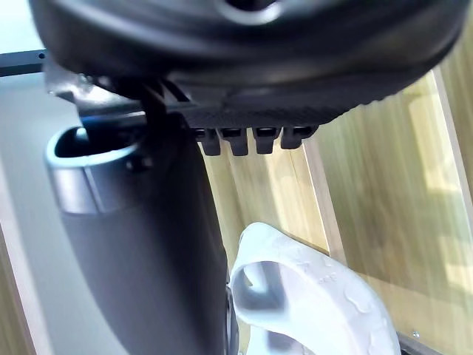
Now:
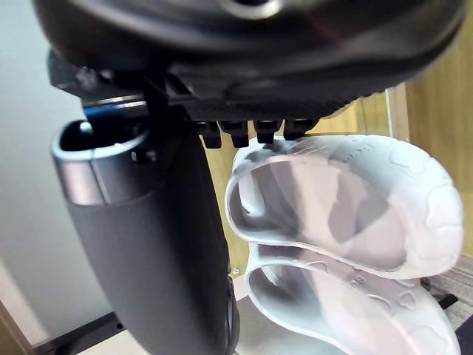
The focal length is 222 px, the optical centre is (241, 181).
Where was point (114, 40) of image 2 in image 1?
on the gripper
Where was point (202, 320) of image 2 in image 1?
on the gripper
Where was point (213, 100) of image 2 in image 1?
on the gripper
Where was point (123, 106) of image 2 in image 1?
moved
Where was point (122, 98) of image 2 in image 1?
moved
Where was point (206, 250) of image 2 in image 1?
on the gripper
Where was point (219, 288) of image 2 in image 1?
on the gripper
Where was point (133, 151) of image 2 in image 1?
on the gripper
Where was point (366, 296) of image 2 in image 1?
out of view
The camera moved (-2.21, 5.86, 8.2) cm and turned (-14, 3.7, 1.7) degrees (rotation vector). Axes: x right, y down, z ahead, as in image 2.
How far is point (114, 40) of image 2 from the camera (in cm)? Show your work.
Match in image 1: it moves with the camera, so can't triangulate
Depth ~ 4.3 cm
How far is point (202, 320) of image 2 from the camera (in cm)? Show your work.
Match in image 1: it moves with the camera, so can't triangulate
Depth ~ 6.4 cm
